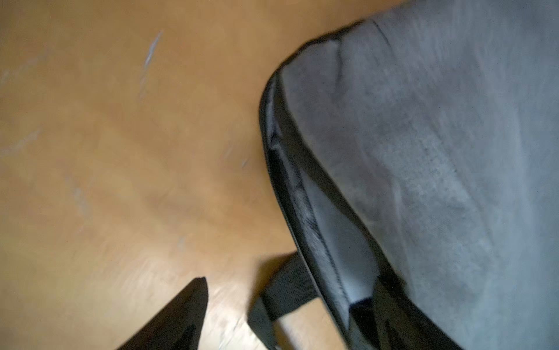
depth at the black strap at (x=280, y=300): 5.3 inches
the black strap at (x=280, y=300) vertical displacement from fingertip boresight, wrist camera: Down 1.8 inches
